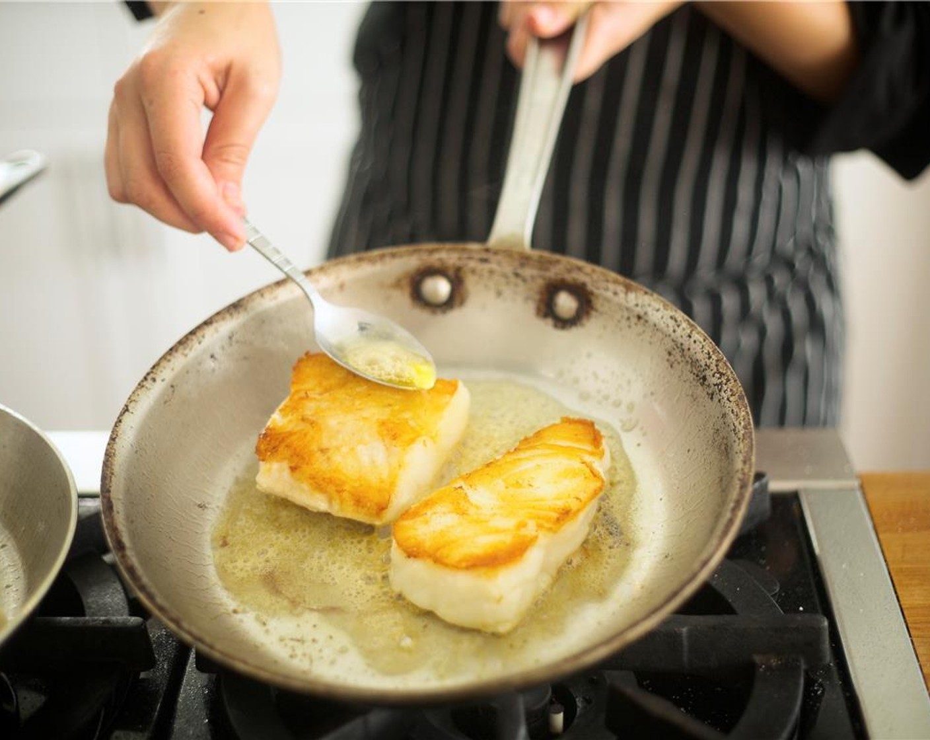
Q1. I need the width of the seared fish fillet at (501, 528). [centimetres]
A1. Roughly 5.3 centimetres

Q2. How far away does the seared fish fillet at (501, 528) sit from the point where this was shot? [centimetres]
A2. Roughly 53.7 centimetres

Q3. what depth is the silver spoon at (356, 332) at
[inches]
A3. Roughly 25.5 inches

